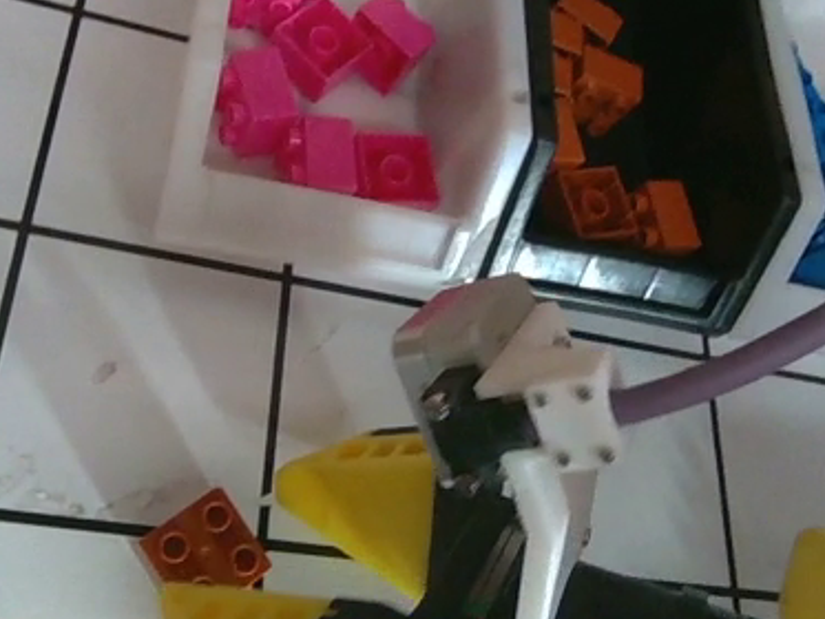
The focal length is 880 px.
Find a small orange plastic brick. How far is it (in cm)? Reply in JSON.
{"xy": [202, 544], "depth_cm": 27.7}
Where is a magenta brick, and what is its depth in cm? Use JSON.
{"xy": [315, 158], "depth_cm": 33.1}
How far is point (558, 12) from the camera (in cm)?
40.8
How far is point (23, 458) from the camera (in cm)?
28.8
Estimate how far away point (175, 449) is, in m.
0.305
